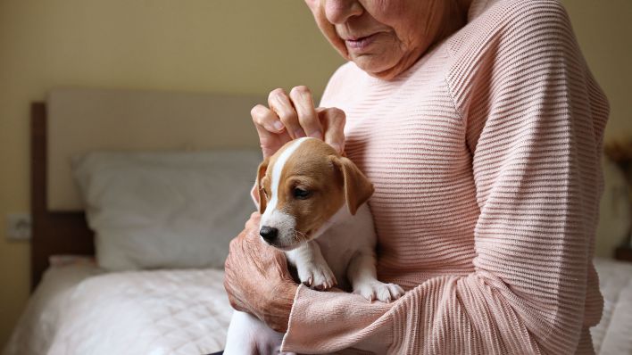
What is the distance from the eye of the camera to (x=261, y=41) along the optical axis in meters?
2.87

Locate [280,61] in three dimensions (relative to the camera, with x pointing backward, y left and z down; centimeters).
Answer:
(-293, 16, -53)

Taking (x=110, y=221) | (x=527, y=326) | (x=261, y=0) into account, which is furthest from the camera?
(x=261, y=0)

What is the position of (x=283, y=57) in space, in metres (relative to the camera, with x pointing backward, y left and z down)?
(-2.93, 0.15, -0.55)

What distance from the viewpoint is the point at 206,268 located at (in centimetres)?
245

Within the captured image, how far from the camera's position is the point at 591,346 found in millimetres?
1069

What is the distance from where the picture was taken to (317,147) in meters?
1.03

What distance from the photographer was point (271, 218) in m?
0.99

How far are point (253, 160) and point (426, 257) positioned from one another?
5.61ft

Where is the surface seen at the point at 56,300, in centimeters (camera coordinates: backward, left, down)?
(-217, 88, 42)

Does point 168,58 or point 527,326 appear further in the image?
point 168,58

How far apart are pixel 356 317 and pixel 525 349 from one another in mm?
242

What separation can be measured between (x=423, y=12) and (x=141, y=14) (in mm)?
1871

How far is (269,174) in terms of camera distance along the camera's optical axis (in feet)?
3.45

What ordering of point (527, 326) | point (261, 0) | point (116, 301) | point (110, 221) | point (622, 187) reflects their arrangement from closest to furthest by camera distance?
point (527, 326)
point (116, 301)
point (110, 221)
point (261, 0)
point (622, 187)

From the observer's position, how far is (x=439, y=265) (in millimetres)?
1060

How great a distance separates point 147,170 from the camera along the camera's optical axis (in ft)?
8.23

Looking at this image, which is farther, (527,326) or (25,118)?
(25,118)

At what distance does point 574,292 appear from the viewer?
0.89 metres

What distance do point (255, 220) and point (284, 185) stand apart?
9.0 inches

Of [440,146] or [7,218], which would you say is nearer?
[440,146]

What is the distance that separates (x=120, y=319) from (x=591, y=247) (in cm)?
128

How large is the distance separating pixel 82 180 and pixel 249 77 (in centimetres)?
87
